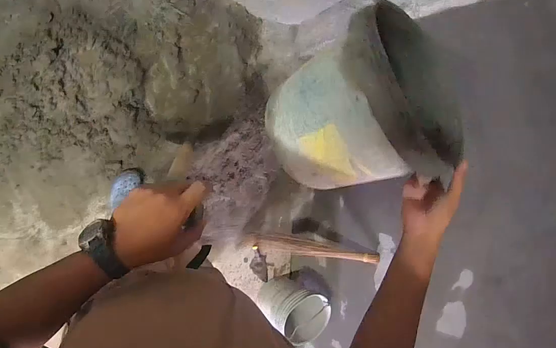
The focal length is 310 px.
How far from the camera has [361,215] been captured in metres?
1.416

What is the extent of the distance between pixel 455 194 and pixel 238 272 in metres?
1.273

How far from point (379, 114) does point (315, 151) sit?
0.572 feet

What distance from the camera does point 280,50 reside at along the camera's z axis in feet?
5.085

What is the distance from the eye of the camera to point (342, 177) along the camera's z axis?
57.2 centimetres

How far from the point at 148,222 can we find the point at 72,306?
5.83 inches

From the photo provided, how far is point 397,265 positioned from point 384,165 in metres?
0.160

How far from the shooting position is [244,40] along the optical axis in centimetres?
135.4

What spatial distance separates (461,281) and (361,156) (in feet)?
2.612

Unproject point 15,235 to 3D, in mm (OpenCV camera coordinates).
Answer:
(-1097, 259, 948)

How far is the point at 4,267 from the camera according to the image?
917 millimetres

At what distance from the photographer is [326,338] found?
1584mm

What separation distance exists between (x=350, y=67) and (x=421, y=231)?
0.866ft

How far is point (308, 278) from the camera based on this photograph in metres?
1.759

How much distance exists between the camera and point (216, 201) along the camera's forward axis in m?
1.448

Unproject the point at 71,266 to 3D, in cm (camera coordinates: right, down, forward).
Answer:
(-24.3, 11.2, 30.1)

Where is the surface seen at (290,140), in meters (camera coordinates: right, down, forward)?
(0.023, -0.062, 0.584)

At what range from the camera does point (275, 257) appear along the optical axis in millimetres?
1637
